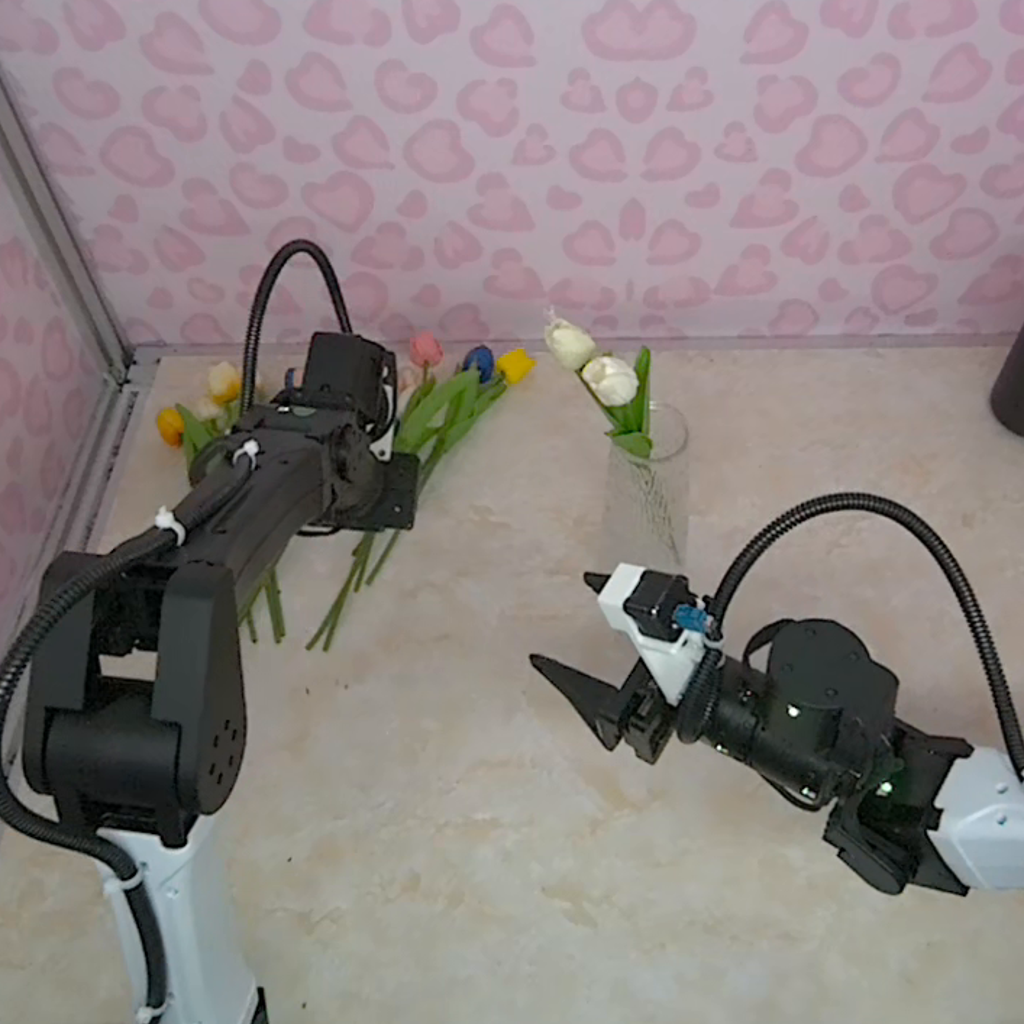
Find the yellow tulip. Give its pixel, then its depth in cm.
(509, 371), 117.7 cm
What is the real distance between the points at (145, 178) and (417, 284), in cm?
29.4
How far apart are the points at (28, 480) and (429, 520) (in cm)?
41.3
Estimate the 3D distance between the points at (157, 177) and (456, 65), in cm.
33.1
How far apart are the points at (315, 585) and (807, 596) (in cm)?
46.7
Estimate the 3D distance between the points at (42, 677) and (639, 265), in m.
0.79
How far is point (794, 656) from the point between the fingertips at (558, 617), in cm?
19.5
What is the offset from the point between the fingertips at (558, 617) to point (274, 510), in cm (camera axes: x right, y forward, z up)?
-16.8, -9.7, 8.0
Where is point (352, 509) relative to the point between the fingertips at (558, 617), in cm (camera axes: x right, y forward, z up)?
-16.5, 11.3, 6.8
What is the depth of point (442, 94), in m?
1.02
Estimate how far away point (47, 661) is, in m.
0.53
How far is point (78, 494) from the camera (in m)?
1.15
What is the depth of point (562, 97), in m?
1.03
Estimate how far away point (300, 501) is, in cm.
68.6
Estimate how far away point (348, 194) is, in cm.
110.7
